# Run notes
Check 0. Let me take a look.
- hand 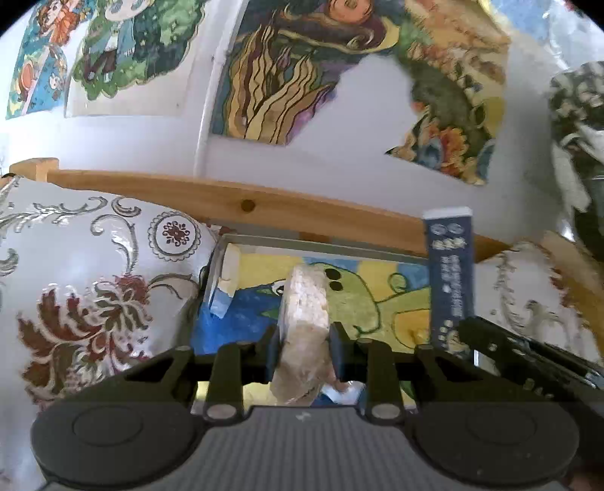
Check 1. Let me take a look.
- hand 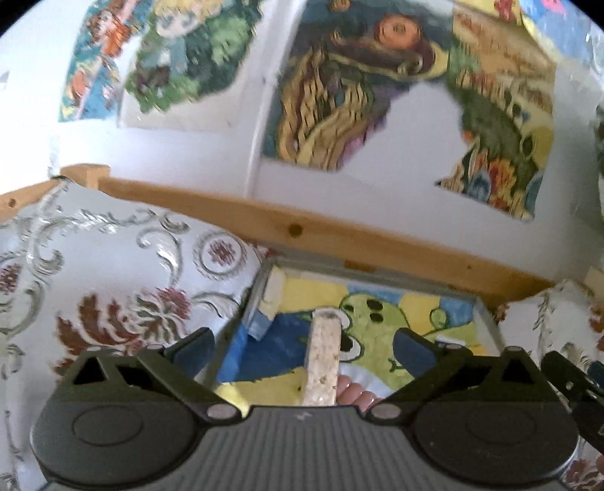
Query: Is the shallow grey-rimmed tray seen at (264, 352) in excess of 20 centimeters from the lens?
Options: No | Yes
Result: Yes
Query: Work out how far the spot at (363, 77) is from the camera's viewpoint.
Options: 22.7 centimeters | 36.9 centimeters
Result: 36.9 centimeters
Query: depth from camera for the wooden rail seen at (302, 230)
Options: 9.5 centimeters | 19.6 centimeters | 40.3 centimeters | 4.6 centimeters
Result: 40.3 centimeters
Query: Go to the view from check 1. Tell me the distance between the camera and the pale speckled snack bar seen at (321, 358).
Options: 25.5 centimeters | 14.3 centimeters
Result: 25.5 centimeters
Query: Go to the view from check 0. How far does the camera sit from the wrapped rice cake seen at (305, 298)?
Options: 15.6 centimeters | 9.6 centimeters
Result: 15.6 centimeters
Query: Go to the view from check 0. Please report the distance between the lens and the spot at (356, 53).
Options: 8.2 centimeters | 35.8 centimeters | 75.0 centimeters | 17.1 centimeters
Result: 35.8 centimeters
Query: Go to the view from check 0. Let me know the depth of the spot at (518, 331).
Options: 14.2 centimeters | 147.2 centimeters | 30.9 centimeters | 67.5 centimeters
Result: 30.9 centimeters
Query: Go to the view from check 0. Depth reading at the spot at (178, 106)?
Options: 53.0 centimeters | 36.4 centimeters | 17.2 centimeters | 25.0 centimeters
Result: 36.4 centimeters
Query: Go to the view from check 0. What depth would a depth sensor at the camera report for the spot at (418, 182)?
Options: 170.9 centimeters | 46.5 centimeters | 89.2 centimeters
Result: 46.5 centimeters
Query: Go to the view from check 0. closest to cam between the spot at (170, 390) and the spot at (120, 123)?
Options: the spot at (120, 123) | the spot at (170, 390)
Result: the spot at (170, 390)
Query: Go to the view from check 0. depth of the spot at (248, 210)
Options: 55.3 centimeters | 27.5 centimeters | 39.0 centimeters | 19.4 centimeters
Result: 39.0 centimeters
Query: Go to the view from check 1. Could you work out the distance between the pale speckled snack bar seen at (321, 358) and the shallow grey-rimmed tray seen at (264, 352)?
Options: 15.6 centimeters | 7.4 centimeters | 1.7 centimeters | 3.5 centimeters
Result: 7.4 centimeters
